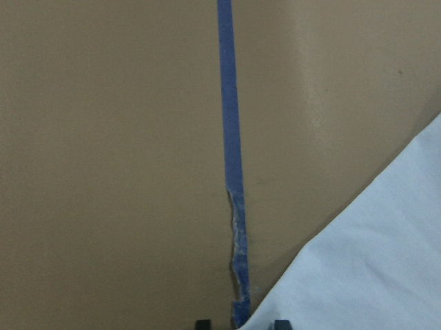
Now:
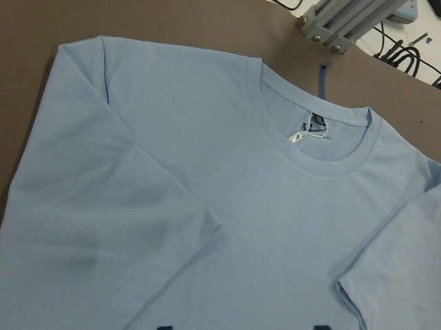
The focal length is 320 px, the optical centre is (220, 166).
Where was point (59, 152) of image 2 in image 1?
out of view
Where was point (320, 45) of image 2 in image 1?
out of view
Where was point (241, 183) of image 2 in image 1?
out of view
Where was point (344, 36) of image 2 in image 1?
out of view
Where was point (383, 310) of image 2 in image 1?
out of view
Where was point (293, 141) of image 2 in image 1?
out of view
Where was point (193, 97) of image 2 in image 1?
out of view
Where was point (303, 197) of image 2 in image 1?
out of view
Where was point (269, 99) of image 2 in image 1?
out of view
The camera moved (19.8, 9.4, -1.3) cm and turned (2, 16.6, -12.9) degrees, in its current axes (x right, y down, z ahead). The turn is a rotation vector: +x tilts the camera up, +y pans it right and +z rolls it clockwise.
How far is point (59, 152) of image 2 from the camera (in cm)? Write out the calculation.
Same point in image 1: out of view, so can't triangulate
Depth ≈ 23.0 cm
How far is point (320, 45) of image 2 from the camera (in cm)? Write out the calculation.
Same point in image 1: out of view, so can't triangulate
Depth ≈ 39.6 cm
